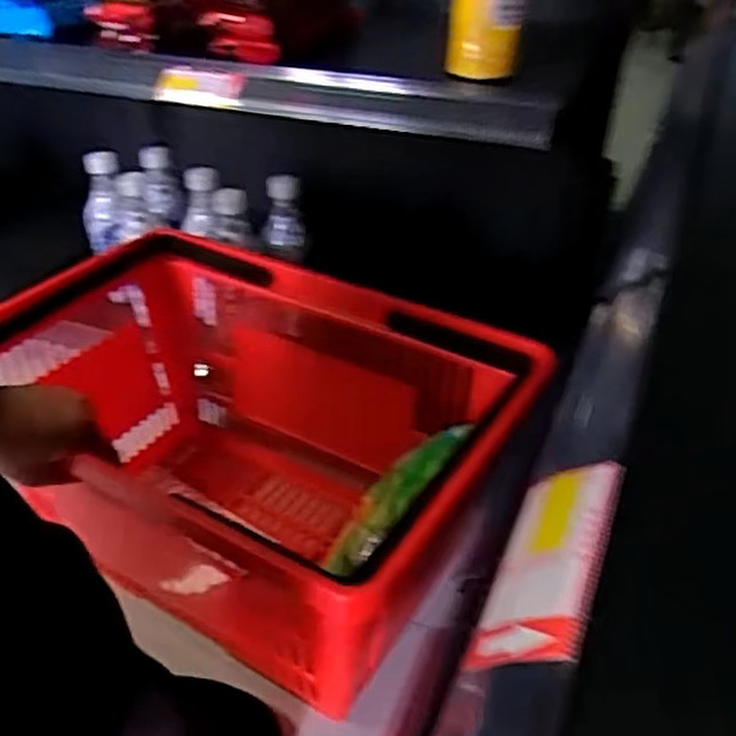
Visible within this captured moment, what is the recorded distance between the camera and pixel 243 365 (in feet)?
2.791

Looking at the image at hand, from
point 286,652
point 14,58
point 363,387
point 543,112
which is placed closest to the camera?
point 286,652

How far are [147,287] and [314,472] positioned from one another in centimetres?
27.9

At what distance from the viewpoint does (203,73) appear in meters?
0.769

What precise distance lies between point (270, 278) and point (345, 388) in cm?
13.9

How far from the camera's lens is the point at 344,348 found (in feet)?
2.473

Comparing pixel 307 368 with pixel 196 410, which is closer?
pixel 307 368

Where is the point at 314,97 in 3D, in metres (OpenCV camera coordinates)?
(-0.054, -0.265, 0.735)

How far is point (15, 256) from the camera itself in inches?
48.95

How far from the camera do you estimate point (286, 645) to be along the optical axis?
0.576 m

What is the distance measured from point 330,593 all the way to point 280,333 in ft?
1.330

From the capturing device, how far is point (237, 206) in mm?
832

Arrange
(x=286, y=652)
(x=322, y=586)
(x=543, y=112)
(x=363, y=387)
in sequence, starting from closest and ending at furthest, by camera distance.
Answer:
(x=322, y=586) → (x=286, y=652) → (x=543, y=112) → (x=363, y=387)

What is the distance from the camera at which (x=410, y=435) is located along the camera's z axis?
0.740 m

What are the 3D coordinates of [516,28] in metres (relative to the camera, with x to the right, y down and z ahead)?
(0.136, -0.313, 0.702)

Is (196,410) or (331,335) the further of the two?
(196,410)

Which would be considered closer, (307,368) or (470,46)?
(470,46)

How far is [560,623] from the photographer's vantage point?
9.22 inches

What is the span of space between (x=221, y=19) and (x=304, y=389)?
391 mm

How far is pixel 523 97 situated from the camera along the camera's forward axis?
0.688m

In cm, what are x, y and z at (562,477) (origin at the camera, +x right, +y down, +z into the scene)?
(7.8, 4.4, 30.0)

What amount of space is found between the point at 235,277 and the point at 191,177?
0.514 ft

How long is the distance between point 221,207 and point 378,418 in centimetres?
29.6
